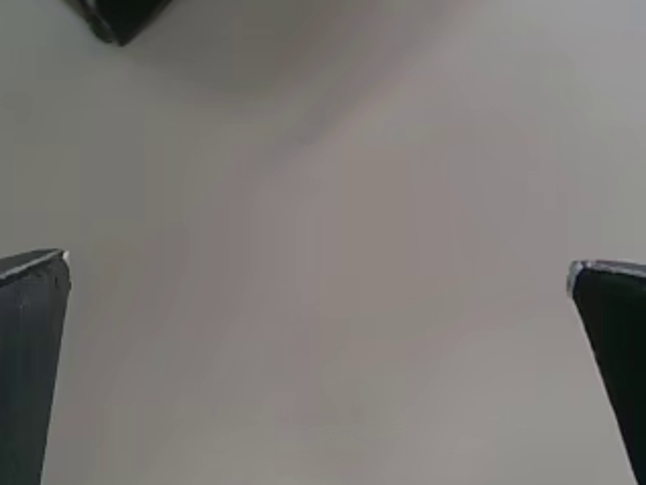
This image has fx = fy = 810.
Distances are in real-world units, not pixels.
Straight-line distance, the spot at pixel <634, 402> to the spot at pixel <339, 86>?
Around 101 mm.
Is the spot at pixel <634, 402> out past 200 mm from the camera?
No.
Please give distance of the spot at pixel <583, 302> from the spot at pixel <443, 17>.
Around 95 mm.
The spot at pixel <51, 7>: more than 360 mm from the lens or not?
No.
